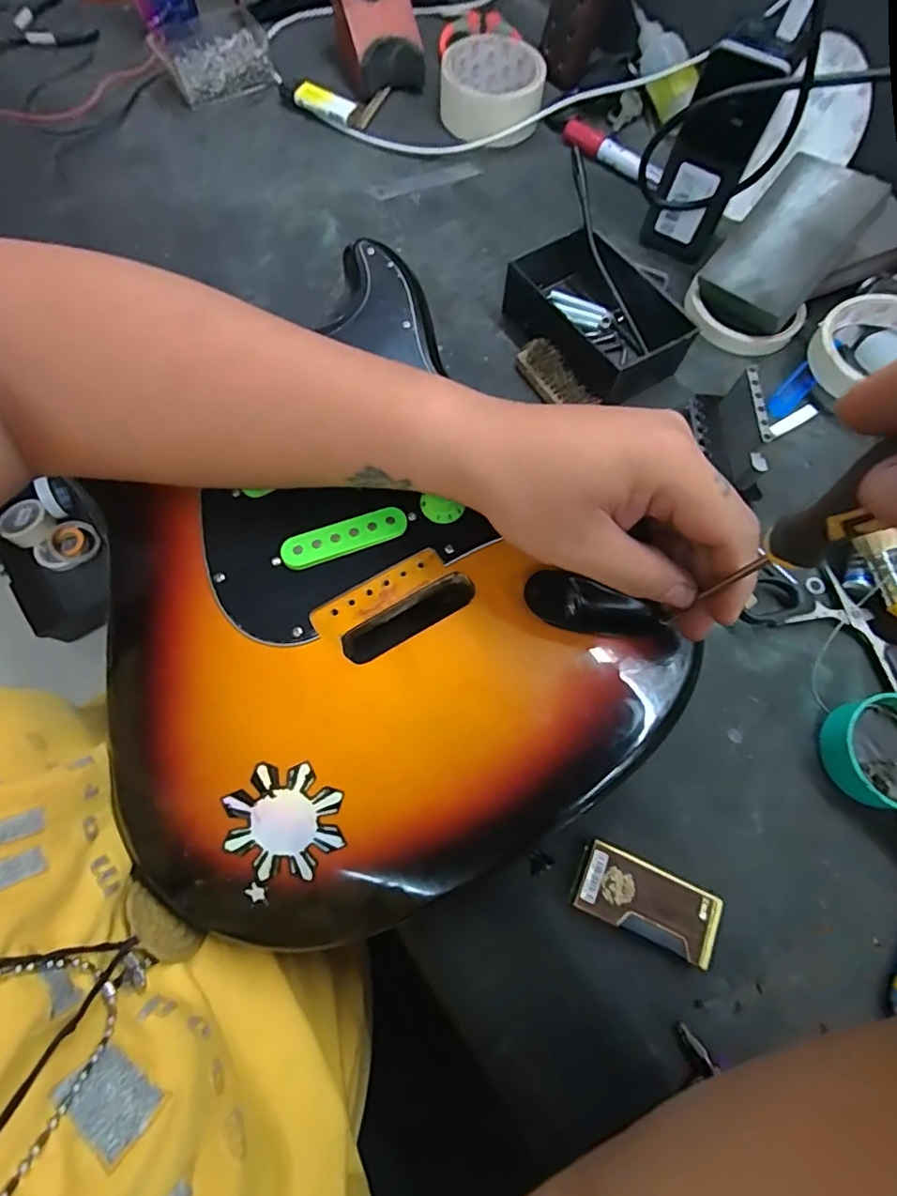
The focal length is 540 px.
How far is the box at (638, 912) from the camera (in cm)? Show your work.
Edges: (580, 870), (717, 937)
Real span ≈ 7.8 cm
Span in pixels = √((717 − 580)² + (937 − 870)²) = 153 px
Distance from the camera = focal length × real span ÷ span in pixels = 540 × 7.8 ÷ 153 = 27.5 cm
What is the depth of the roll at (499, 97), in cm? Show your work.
Edges: (496, 32), (496, 147)
Real span ≈ 10.3 cm
Span in pixels = 147 − 32 = 115 px
Distance from the camera = focal length × real span ÷ span in pixels = 540 × 10.3 ÷ 115 = 48.4 cm
